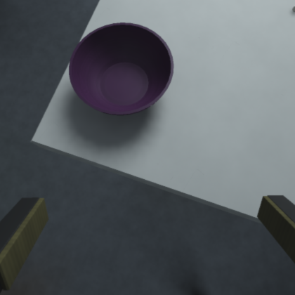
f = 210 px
Measured from the camera, the spot at [144, 129] is 252 mm away.
The estimated depth of the bowl seen at [121, 68] from the camera is 270 mm.
The range from the camera to the spot at [24, 270] is 991 mm.
